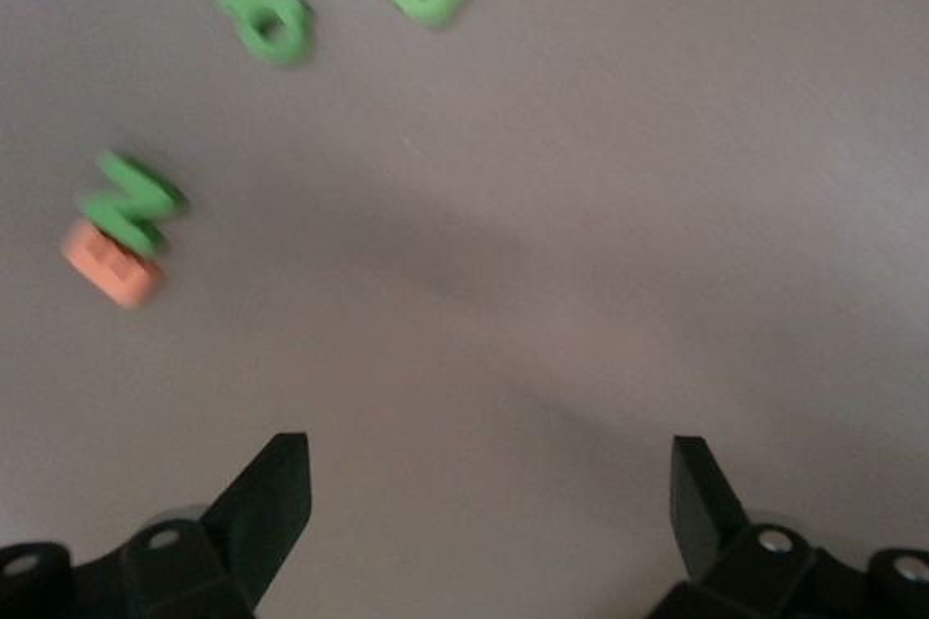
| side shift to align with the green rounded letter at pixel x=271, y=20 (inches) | left by 3 |
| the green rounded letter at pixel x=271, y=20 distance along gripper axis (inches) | 3 |
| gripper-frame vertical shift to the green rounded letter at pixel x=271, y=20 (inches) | up by 5 |
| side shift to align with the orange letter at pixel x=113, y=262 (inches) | left by 6 |
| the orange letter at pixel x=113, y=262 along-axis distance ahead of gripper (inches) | 4 |
